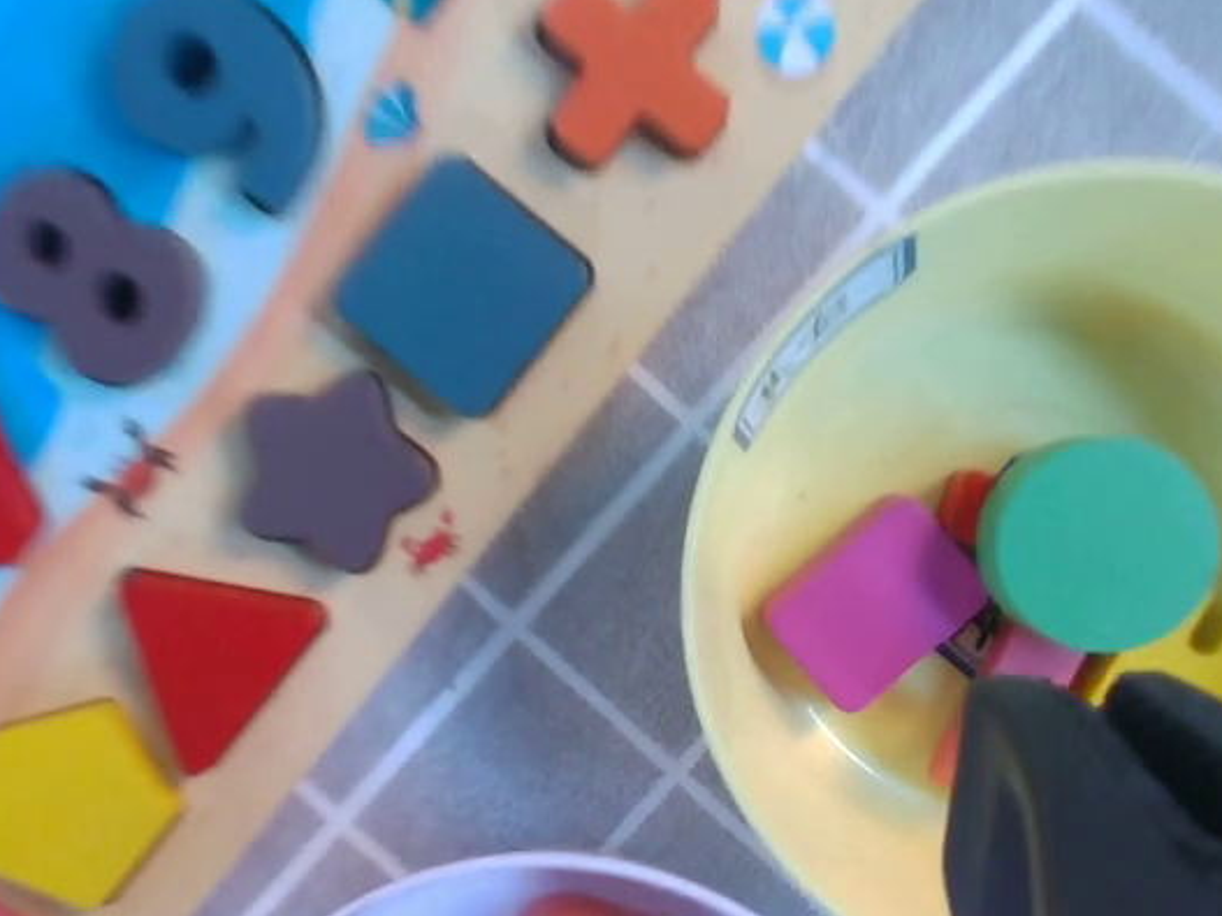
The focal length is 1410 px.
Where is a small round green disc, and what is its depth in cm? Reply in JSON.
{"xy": [1097, 539], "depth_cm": 22.0}
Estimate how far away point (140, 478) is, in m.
0.252
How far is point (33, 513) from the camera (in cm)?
25.1
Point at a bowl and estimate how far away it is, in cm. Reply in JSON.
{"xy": [1084, 297], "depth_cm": 23.2}
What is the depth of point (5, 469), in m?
0.249
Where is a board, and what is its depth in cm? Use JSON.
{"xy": [17, 93], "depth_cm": 24.9}
